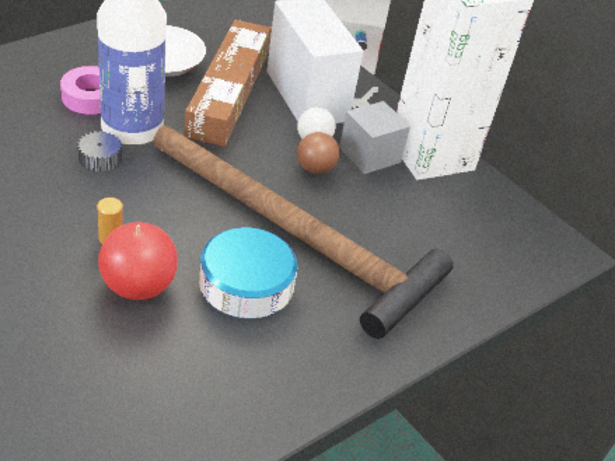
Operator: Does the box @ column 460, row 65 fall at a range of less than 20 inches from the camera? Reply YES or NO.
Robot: NO
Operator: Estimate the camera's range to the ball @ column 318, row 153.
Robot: around 35.3 inches
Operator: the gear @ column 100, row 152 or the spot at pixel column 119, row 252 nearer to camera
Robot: the spot at pixel column 119, row 252
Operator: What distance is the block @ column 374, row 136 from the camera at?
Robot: around 35.7 inches
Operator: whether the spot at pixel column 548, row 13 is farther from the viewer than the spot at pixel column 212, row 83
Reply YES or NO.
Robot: YES
